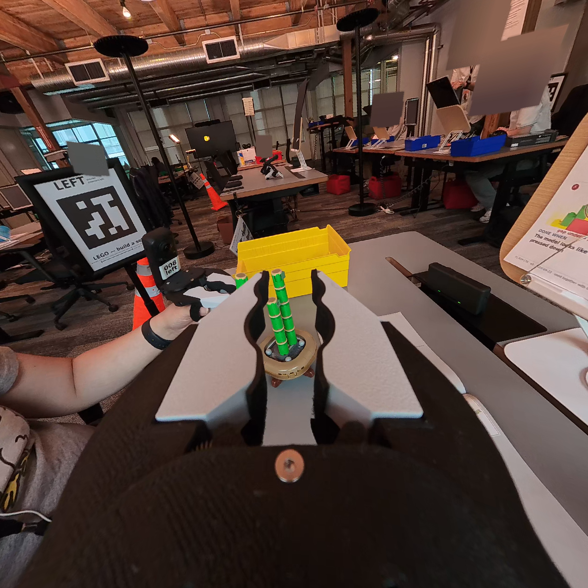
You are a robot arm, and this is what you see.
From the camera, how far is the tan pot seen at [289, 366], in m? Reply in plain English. The tan pot seen at [289, 366] is at a depth of 0.371 m.
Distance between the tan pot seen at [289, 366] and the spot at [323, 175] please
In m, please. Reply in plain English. The segment joining the tan pot seen at [289, 366] and the spot at [323, 175] has a length of 1.653 m.
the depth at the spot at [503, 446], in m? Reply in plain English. The spot at [503, 446] is at a depth of 0.284 m.
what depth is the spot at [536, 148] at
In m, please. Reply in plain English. The distance between the lens and the spot at [536, 148] is 1.753 m.
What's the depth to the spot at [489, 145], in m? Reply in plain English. Along the camera's viewing axis, the spot at [489, 145] is 1.784 m out.
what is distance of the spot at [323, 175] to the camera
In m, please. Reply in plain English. Measured from the camera, the spot at [323, 175] is 1.719 m away.
